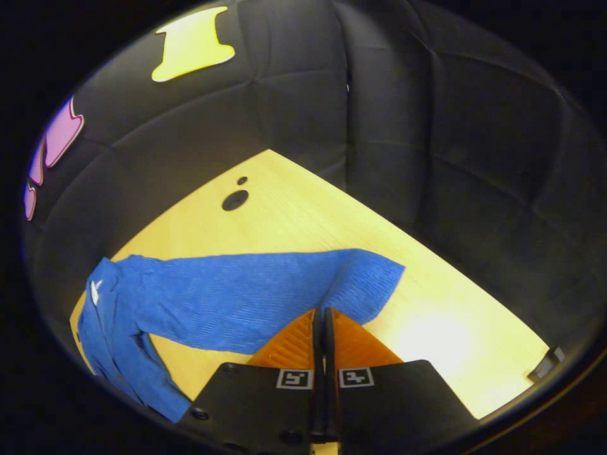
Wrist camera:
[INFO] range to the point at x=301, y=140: 37.4cm.
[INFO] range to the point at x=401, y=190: 54.2cm.
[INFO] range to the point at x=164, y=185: 28.9cm.
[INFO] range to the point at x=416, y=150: 42.4cm.
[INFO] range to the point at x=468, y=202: 38.2cm.
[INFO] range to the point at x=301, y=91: 27.9cm.
